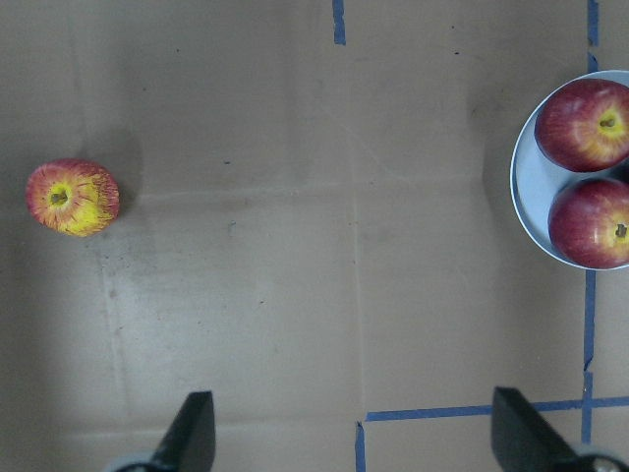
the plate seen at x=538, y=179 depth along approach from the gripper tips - 0.28 m
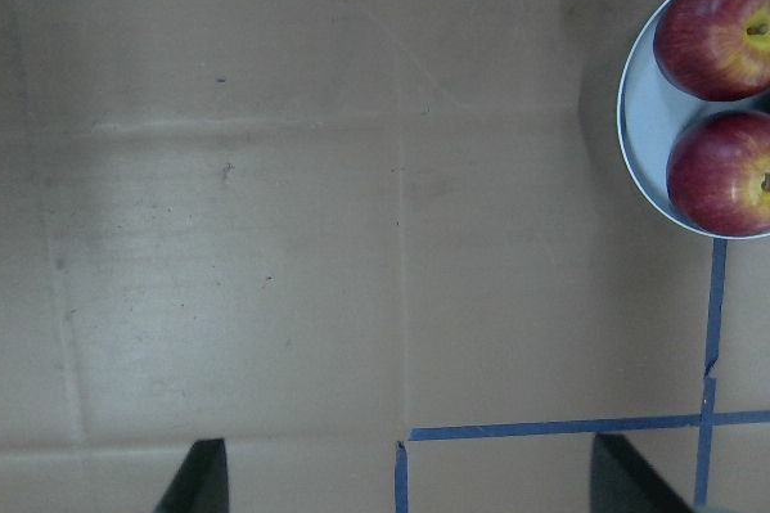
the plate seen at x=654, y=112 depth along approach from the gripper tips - 0.26 m
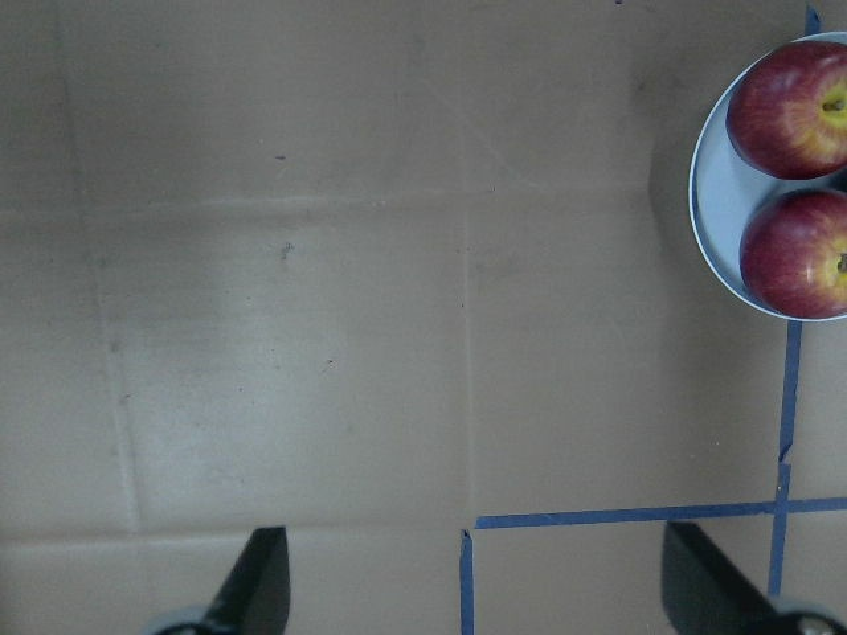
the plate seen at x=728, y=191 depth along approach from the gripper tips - 0.26 m
